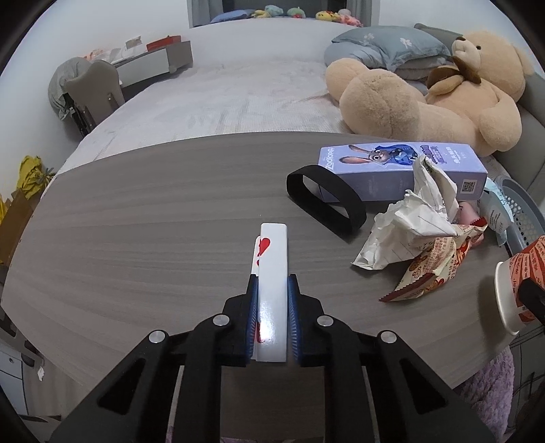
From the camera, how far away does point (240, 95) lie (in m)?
0.627

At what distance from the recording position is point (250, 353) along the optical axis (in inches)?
2.73

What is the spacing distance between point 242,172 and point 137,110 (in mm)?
831

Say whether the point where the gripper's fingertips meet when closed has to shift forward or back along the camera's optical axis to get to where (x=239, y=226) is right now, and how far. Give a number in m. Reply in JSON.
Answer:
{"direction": "forward", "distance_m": 0.033}

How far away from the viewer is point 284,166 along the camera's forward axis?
0.682 feet

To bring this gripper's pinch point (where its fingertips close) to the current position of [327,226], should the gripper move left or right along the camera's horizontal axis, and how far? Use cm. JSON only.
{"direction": "right", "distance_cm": 4.3}

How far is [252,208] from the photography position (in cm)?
17.4

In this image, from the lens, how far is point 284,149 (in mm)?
228

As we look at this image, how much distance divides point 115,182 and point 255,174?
0.187m

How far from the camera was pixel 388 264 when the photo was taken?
0.140 meters

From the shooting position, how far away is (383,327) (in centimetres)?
11.2

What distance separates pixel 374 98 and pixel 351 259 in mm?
332

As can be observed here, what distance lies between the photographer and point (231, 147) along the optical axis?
0.233 meters

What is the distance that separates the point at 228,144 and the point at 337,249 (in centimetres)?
18.0

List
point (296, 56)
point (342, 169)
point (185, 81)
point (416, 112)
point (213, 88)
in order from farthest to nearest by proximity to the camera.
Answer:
point (296, 56) > point (185, 81) > point (213, 88) > point (416, 112) > point (342, 169)

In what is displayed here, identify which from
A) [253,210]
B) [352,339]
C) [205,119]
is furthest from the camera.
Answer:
[205,119]

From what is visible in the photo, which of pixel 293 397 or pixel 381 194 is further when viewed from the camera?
pixel 381 194

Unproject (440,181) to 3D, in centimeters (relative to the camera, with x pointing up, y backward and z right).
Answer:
(2.7, -9.0, 9.7)

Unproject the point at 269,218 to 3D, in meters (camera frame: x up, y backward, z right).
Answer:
(0.008, -0.168, -0.002)

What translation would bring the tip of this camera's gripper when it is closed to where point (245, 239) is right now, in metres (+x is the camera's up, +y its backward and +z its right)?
(0.026, -0.025, -0.020)

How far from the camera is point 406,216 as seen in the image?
0.322ft

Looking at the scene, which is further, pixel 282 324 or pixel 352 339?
pixel 282 324

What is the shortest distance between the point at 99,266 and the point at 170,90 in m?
1.035

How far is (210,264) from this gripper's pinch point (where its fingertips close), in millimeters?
47

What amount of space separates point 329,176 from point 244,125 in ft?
1.319

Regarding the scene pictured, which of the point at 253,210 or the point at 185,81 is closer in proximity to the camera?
the point at 253,210

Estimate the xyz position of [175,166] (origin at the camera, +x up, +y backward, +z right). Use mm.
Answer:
(73, -217, -113)
